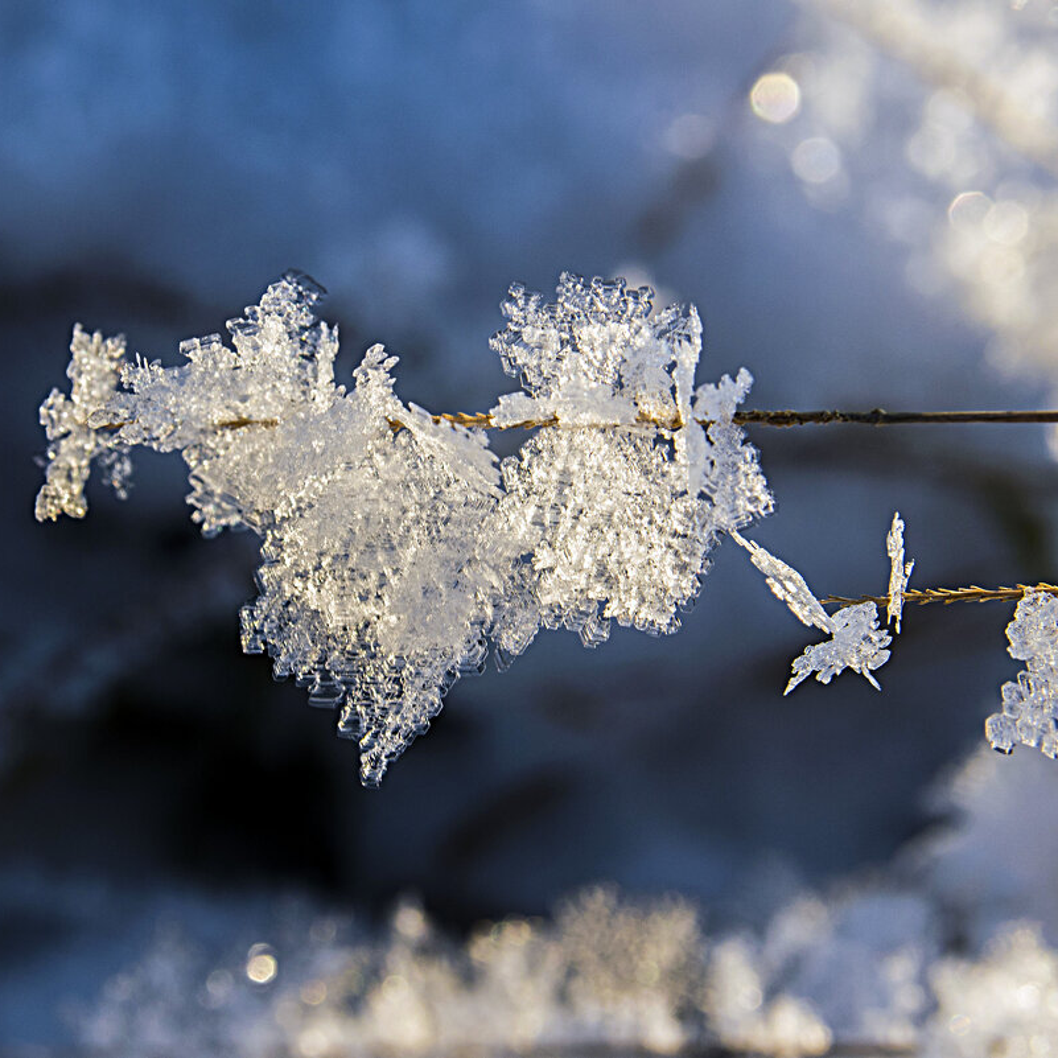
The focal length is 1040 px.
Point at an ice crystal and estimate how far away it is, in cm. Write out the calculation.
Location: (429, 489)
Edges: (48, 478), (770, 501)
Size in the image = √((770 - 48)² + (501 - 478)²) = 722 px
True size ≈ 4.1 cm
Depth = focal length · true size / size in the image = 1040 · 4.1 / 722 = 5.9 cm
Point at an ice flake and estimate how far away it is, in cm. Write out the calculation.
Location: (613, 462)
Edges: (608, 633), (613, 283)
Size in the image = √((613 - 608)² + (633 - 283)²) = 350 px
True size ≈ 2.0 cm
Depth = focal length · true size / size in the image = 1040 · 2.0 / 350 = 5.9 cm
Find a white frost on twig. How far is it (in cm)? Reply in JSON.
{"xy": [897, 573], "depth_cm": 5.7}
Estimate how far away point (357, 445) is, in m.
0.059
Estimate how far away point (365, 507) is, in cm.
6.0
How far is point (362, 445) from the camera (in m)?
0.059
